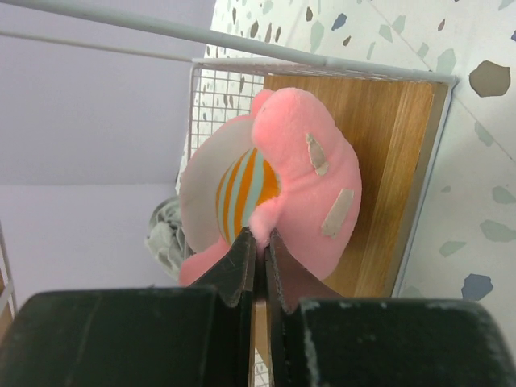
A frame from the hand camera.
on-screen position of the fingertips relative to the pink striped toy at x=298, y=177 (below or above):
below
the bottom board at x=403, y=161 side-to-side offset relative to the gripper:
0.075 metres to the right
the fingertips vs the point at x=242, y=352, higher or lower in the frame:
higher
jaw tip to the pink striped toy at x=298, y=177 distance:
0.033 metres
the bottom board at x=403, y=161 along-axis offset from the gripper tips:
0.041 metres
